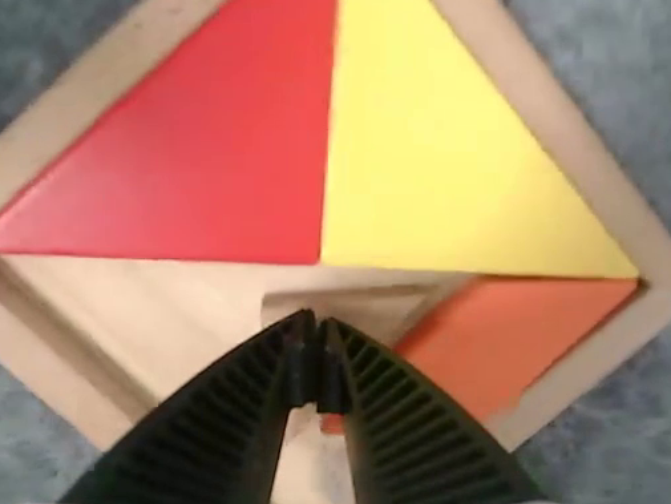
Operator: How far away does the point at <459, 232> sit from the point where this was shot? No need to be exact.
Robot: About 12 cm
Operator: Tell me how far into the scene the point at <102, 408> sits, measured from the camera. No need to be exact.
Robot: About 13 cm
Operator: Give me the depth of the point at <87, 190>. No need to be exact.
Robot: About 12 cm
Operator: What's the camera's distance to the point at <455, 185>? No need to be exact.
Robot: About 12 cm
Operator: What's the camera depth reading for the point at <413, 63>? No need to be exact.
Robot: About 12 cm
